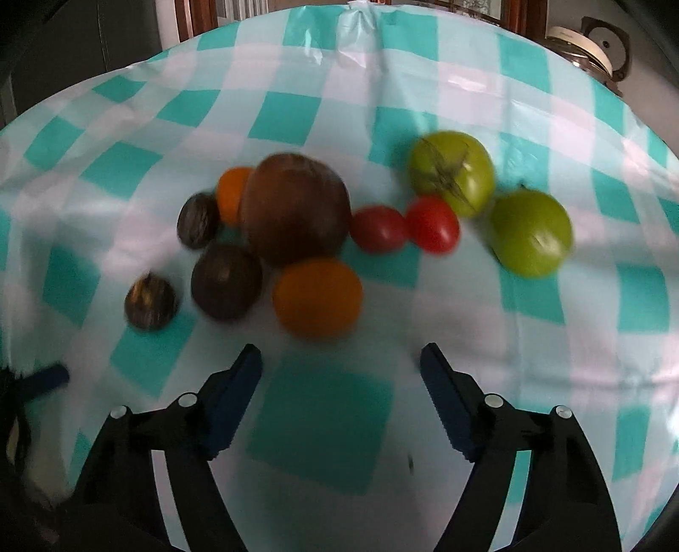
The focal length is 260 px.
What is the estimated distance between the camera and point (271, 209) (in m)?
0.116

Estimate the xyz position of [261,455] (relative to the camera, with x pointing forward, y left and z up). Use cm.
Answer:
(9.5, 3.5, -7.8)

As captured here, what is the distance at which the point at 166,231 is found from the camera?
0.165 metres

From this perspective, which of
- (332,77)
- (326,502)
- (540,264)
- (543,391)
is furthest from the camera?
(332,77)

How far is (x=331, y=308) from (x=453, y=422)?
0.068 metres

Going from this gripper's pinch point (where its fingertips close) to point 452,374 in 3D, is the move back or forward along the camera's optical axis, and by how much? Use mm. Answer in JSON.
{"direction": "back", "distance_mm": 42}

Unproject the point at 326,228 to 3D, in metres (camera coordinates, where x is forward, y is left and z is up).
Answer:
(0.124, 0.007, 0.026)

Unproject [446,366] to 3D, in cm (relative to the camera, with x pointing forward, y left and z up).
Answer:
(9.3, -4.2, -3.3)

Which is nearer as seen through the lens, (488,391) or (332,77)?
(488,391)

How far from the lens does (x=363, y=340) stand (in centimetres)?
13.0

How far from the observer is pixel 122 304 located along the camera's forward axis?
0.142 meters

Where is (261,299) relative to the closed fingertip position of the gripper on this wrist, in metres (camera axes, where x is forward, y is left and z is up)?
(0.016, 0.046, 0.026)

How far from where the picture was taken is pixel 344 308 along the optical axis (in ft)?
0.376

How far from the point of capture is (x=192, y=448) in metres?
0.052

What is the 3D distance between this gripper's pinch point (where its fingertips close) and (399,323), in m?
0.034

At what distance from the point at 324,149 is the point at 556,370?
0.242 m

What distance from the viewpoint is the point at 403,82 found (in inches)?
6.64

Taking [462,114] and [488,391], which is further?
[462,114]

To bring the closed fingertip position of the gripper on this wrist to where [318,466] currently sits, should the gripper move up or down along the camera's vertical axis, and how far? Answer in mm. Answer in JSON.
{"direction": "down", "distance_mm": 44}

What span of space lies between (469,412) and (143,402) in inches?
6.20

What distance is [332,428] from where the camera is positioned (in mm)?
104

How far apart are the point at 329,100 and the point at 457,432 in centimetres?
25.6

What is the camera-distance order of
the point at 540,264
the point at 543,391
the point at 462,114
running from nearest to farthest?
1. the point at 543,391
2. the point at 540,264
3. the point at 462,114

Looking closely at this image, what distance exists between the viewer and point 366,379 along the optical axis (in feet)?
0.386

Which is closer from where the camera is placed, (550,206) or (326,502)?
(326,502)

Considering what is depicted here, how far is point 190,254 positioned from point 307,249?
0.104 metres
